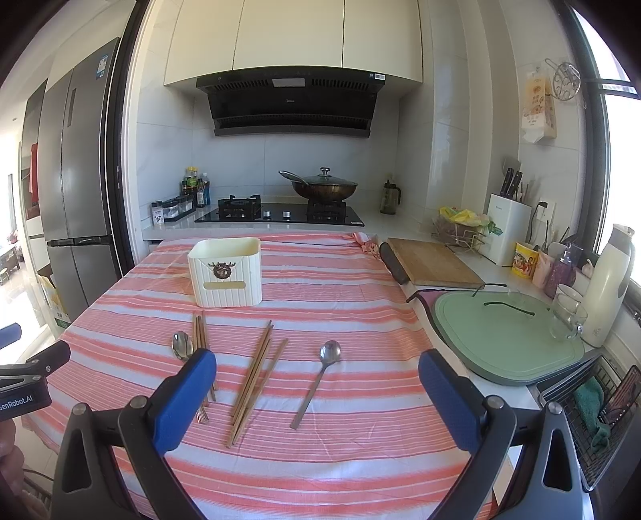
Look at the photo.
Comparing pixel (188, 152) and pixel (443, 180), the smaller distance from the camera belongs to pixel (443, 180).
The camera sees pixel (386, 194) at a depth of 129.1 centimeters.
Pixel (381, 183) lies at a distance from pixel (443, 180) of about 51.8 centimeters.
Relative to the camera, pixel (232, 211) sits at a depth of 111.4 centimeters.
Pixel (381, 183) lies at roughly 137.0 centimeters from the camera.
